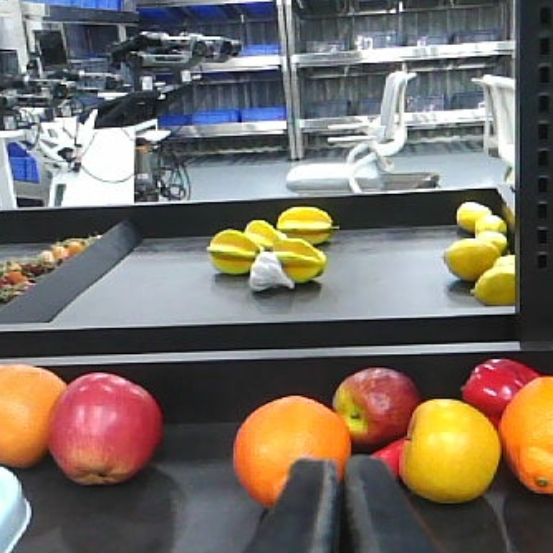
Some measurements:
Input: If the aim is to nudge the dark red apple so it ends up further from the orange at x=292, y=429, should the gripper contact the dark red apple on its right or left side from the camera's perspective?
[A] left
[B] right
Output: [B] right
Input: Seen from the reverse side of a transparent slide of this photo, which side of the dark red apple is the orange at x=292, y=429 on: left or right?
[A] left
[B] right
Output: [A] left
